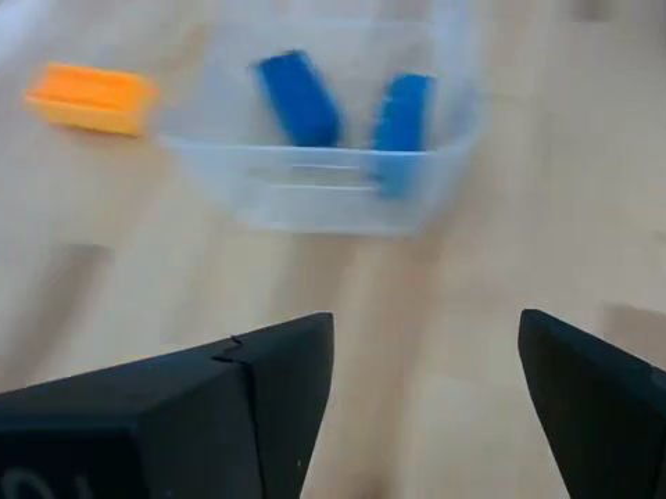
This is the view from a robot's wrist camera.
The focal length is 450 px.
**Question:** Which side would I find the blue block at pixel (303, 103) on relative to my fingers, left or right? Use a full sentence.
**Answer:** The blue block at pixel (303, 103) is positioned to the gripper's left.

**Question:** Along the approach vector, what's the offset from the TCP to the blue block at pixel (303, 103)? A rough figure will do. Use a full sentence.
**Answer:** In the pointing direction, the distance still to close between the jaws and the blue block at pixel (303, 103) is 18 cm.

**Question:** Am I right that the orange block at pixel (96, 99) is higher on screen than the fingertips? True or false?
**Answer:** True.

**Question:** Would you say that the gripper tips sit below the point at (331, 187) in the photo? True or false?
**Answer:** True.

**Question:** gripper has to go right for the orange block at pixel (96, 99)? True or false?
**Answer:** false

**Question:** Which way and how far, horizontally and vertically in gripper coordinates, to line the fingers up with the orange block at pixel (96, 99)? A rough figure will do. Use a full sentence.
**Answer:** In the gripper's own frame, pointing the fingers straight at the orange block at pixel (96, 99) calls for a shift of 19 cm left and 5 cm up.

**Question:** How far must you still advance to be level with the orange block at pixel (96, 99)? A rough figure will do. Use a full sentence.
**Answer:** The axial distance from the jaws to the orange block at pixel (96, 99) is 19 cm.

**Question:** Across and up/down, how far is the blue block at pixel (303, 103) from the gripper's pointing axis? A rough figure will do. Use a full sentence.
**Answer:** The alignment correction needed for the blue block at pixel (303, 103) in the tool frame is 6 cm left and 5 cm up.

